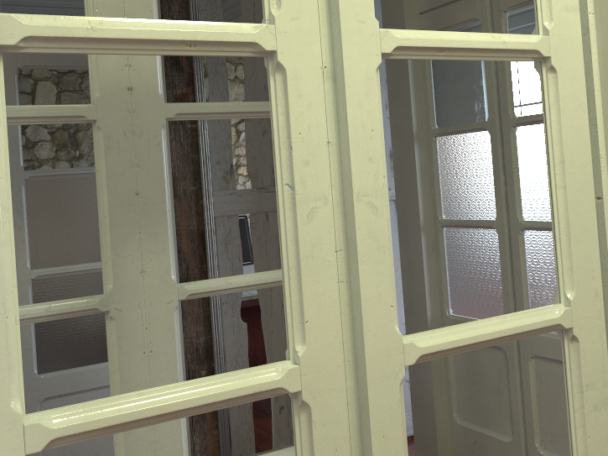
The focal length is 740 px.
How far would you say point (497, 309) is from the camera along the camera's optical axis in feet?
10.9

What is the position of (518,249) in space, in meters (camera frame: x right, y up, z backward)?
(0.90, -0.09, -3.14)

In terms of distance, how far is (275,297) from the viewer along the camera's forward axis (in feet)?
12.0

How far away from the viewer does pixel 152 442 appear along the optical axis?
1.77 metres

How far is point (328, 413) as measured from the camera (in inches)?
39.1

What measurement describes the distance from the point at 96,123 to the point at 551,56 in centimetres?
100

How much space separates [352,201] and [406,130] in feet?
8.64

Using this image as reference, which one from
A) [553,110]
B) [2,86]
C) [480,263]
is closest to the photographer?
[2,86]

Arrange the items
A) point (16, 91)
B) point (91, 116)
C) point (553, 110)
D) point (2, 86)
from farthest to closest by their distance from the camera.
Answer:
point (16, 91)
point (91, 116)
point (553, 110)
point (2, 86)

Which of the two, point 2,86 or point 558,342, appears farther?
point 558,342

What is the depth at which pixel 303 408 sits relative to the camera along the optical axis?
0.98m

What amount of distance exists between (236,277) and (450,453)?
7.21 feet

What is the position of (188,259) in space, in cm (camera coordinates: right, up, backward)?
(-53, -14, -342)

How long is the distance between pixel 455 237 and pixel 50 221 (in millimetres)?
1814

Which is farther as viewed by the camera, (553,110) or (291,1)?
(553,110)

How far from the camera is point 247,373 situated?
3.11 feet

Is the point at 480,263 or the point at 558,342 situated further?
the point at 480,263

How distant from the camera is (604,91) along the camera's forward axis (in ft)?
4.09

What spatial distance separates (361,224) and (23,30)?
492 mm

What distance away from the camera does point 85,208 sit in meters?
3.17

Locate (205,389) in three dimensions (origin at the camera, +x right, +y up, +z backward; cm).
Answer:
(-12, -19, -91)

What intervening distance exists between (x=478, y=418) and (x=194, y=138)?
183cm

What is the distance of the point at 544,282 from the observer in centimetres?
306
